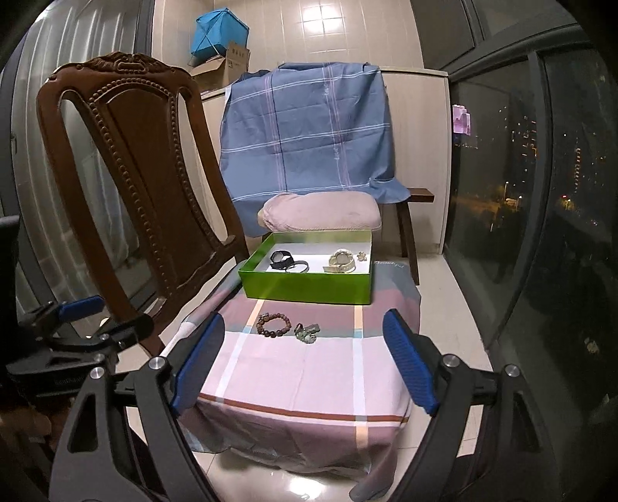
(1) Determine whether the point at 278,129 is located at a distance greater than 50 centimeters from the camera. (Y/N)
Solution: Y
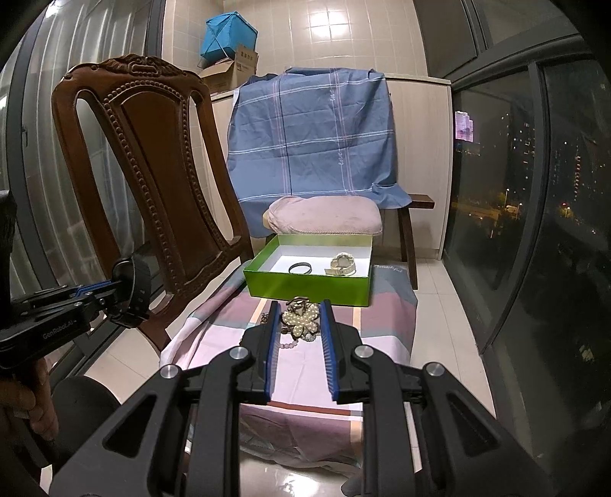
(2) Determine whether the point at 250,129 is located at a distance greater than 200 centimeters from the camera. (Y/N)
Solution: N
